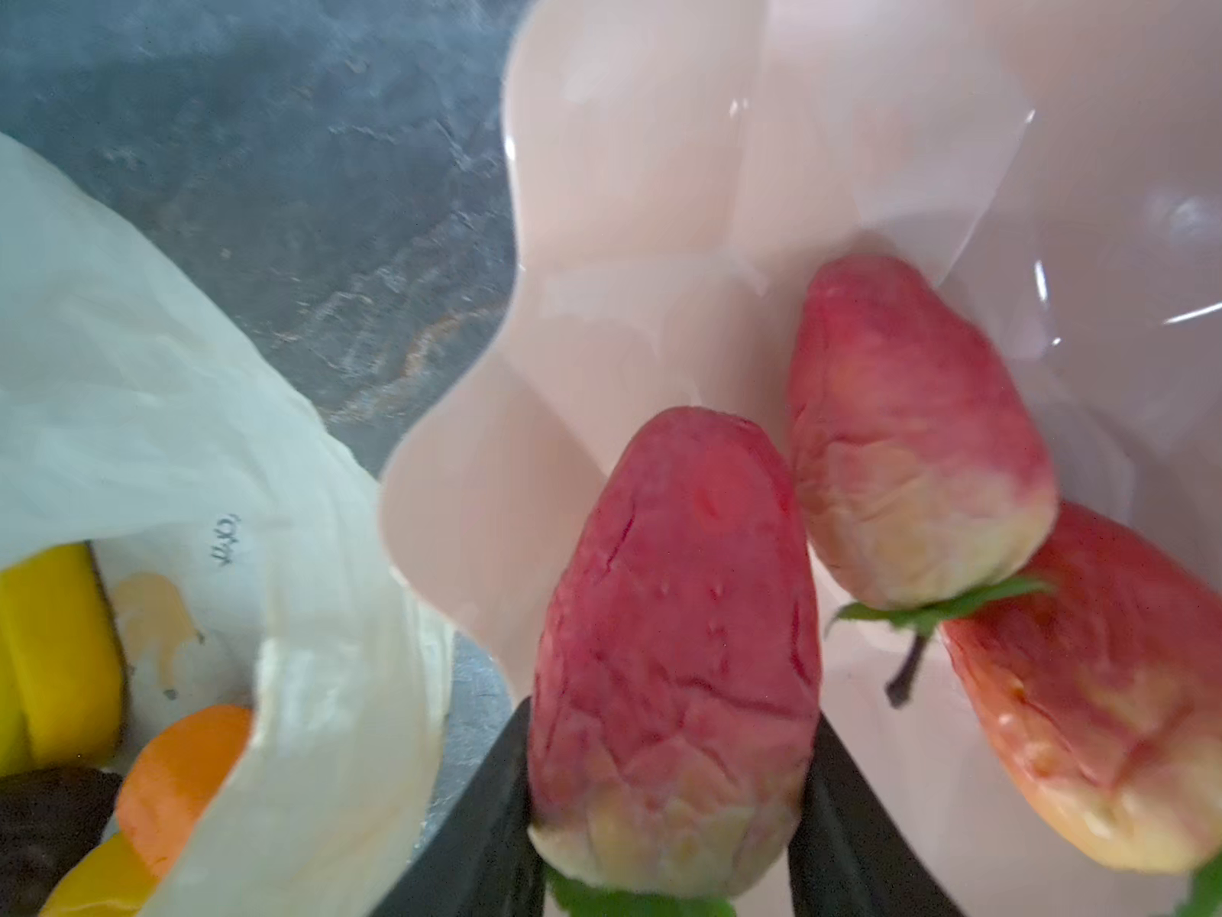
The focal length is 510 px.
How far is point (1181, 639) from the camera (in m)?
0.089
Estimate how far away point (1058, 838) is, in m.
0.129
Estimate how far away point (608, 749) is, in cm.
6.6
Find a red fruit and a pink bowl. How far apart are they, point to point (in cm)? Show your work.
Red fruit: at (674, 724), depth ≈ 6.5 cm
Pink bowl: at (1213, 109), depth ≈ 8.4 cm
Difference across the image ≈ 12.3 cm
Depth difference = 8.4 - 6.5 = 1.9 cm
Distance = √(difference across the image² + depth difference²) = √(12.3² + 1.9²) = 12.4 cm
